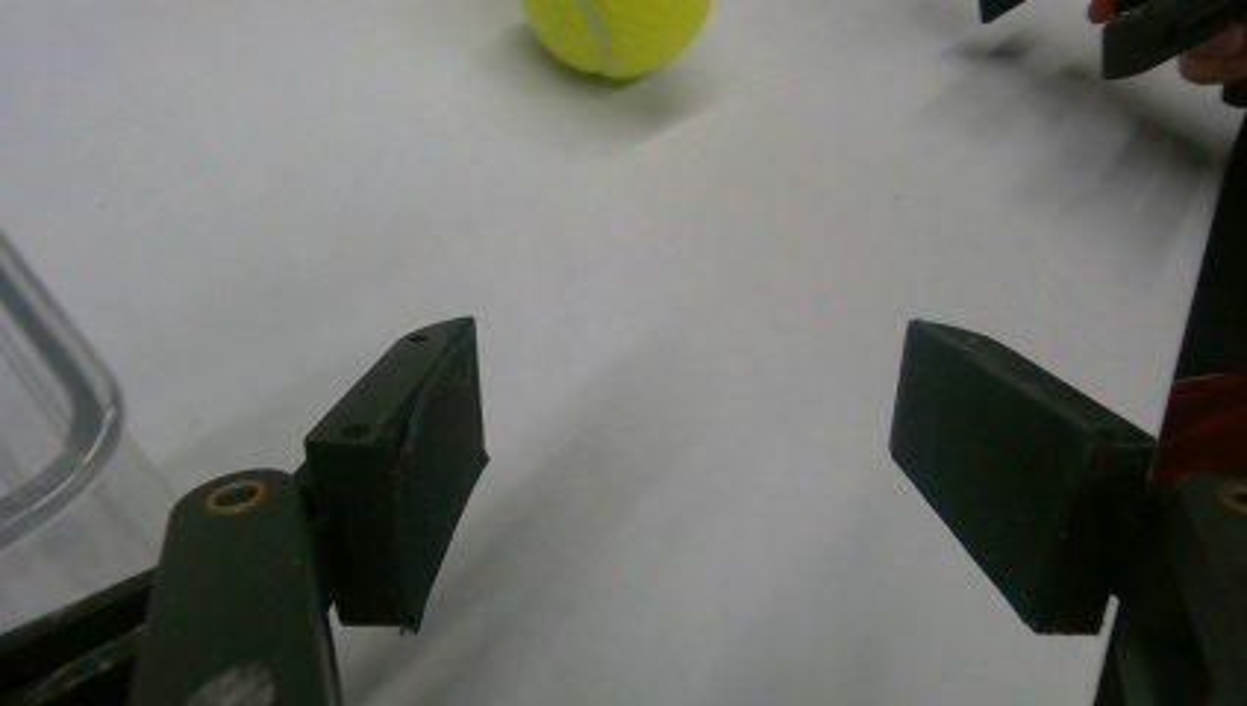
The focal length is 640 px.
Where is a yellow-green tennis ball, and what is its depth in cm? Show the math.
Position in the image: (616, 36)
Endpoints: (539, 39), (692, 39)
Apparent size = 692 − 539 = 153 px
Real size ≈ 5.0 cm
Distance from the camera = focal length × real size ÷ apparent size = 640 × 5.0 ÷ 153 = 20.9 cm
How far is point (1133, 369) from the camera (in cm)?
22.1
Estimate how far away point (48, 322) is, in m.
0.133
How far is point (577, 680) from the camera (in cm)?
12.5
